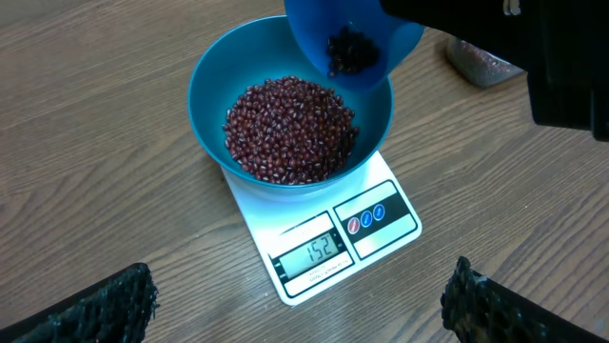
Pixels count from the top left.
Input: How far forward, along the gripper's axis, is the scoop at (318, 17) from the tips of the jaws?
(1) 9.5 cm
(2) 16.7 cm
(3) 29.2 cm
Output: (2)
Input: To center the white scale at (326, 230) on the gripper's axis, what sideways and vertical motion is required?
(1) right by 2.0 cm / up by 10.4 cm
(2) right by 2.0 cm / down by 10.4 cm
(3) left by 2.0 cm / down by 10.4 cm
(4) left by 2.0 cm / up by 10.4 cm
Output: (2)
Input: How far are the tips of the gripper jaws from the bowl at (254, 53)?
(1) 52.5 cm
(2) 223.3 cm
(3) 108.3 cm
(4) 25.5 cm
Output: (4)
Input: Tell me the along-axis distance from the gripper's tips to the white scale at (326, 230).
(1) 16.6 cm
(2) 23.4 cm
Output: (1)
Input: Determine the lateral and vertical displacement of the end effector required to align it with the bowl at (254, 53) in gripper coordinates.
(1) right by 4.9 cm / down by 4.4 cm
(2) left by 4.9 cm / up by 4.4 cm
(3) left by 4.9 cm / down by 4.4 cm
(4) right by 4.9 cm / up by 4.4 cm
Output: (2)
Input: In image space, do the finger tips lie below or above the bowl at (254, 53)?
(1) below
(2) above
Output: (1)
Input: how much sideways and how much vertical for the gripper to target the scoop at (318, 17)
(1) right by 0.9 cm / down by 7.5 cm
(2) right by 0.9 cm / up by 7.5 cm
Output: (2)
